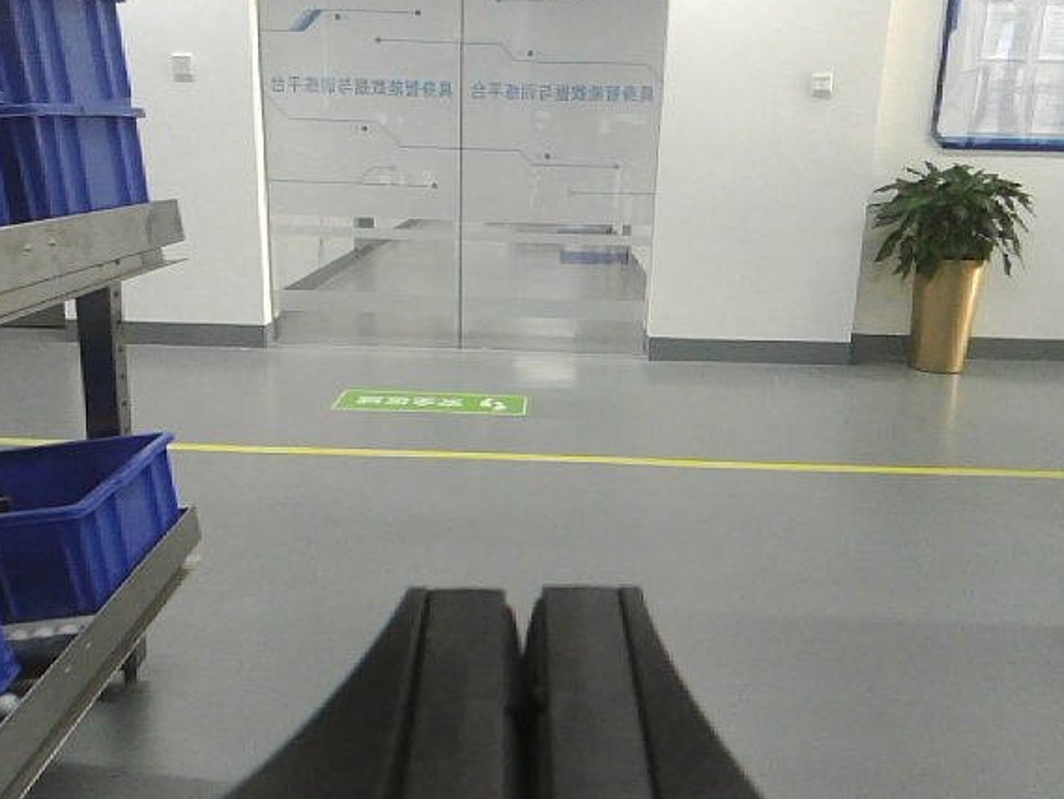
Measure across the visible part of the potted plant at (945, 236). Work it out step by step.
Actual size ≈ 89.1 cm
Edges: (914, 366), (962, 166)
Size in the image = √((962 - 914)² + (366 - 166)²) = 206 px
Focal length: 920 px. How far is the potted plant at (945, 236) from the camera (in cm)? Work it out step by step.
Depth = focal length · actual size / size in the image = 920 · 89.1 / 206 = 397.9 cm
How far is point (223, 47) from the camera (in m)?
4.011
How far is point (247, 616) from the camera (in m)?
1.950
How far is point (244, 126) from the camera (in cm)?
408.7
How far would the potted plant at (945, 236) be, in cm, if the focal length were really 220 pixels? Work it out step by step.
Depth = focal length · actual size / size in the image = 220 · 89.1 / 206 = 95.2 cm
